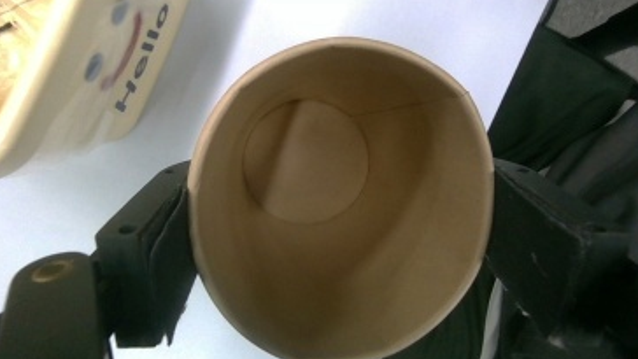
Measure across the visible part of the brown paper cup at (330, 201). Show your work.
True size ≈ 6.1 cm
Opposite edges: (190, 201), (491, 201)
Size in pixels = 491 - 190 = 301 px
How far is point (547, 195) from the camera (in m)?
0.072
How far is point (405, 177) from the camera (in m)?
0.116
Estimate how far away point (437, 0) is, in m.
0.287
